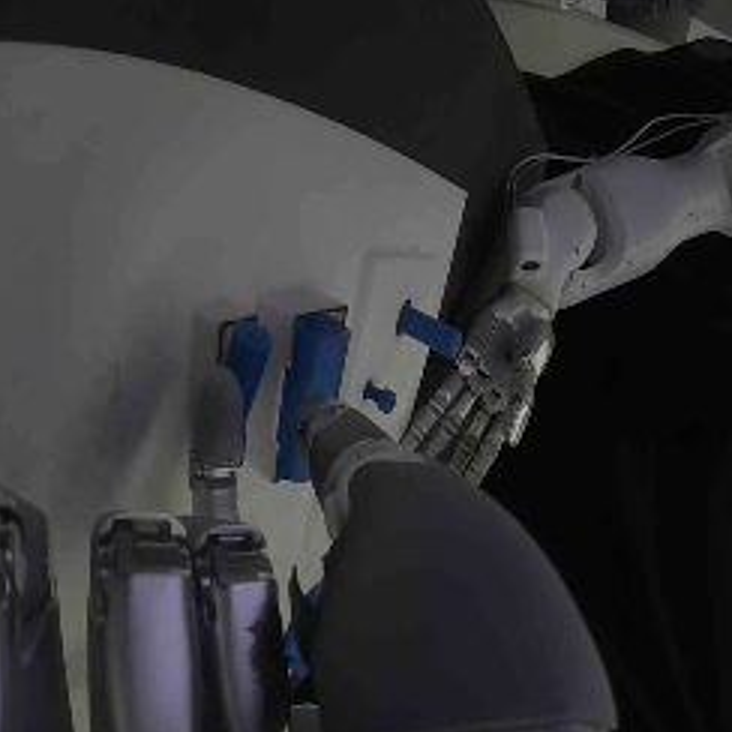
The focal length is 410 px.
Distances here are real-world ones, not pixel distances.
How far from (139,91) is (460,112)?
27.9cm

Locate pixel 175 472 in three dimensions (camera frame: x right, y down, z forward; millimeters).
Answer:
(-83, 36, 162)

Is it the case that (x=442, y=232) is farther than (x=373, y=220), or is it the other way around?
(x=442, y=232)

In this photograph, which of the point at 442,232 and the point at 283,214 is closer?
the point at 283,214

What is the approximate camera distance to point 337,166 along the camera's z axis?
0.202m

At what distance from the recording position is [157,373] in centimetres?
14.0

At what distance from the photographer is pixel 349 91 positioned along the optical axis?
0.194 m

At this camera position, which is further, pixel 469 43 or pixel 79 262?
pixel 469 43

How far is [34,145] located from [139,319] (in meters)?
0.060

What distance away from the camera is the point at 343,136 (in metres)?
0.200

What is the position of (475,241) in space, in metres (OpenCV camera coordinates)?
(0.126, -0.115, 0.461)

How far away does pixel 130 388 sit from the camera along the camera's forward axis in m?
0.130

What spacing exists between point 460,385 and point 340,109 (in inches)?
11.11

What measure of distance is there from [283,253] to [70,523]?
13.0 cm

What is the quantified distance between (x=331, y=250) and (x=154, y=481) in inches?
5.14

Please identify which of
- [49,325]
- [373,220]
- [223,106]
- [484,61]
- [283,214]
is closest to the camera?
[49,325]

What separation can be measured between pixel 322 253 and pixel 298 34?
88 millimetres

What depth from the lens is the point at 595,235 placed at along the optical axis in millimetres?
451

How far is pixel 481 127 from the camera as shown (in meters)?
0.374

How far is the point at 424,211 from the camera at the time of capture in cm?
31.0

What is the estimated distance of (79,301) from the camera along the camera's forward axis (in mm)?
104

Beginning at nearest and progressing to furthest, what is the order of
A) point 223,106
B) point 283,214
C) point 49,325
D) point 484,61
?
point 49,325 < point 223,106 < point 283,214 < point 484,61

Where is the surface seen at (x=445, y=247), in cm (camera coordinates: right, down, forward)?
(7.2, -8.6, 36.8)
